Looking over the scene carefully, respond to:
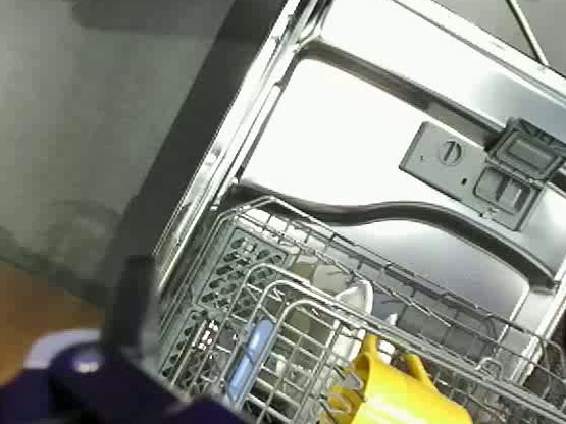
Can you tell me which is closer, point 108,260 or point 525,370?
point 525,370

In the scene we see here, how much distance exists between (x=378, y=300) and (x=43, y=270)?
0.576 metres

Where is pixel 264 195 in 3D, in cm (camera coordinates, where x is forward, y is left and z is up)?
(103.7, 2.7, 2.3)

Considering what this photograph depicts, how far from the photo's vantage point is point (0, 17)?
3.956 ft

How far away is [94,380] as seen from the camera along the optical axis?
107mm

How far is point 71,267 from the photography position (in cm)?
126.1

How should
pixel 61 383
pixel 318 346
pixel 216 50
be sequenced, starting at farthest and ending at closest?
1. pixel 216 50
2. pixel 318 346
3. pixel 61 383

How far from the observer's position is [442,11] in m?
1.048

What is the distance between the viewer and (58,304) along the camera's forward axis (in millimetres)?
1043

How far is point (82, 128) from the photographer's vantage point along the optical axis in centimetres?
124.5

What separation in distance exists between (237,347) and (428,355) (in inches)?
6.52

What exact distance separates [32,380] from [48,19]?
47.65 inches

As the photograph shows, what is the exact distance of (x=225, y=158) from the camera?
1.023 m

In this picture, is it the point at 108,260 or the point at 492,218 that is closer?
the point at 492,218

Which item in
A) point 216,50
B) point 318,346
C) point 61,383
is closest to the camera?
point 61,383

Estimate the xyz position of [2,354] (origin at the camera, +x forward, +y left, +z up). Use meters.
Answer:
(0.733, 0.282, -0.143)

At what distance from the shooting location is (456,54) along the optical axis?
105.9 cm

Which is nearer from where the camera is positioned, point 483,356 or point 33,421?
point 33,421

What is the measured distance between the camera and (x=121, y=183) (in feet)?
4.144

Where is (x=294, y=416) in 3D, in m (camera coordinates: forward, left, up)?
(0.565, -0.008, -0.154)

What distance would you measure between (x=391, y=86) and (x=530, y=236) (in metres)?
0.299

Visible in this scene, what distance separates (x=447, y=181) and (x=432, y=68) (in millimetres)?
159

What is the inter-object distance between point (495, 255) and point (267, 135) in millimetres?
374
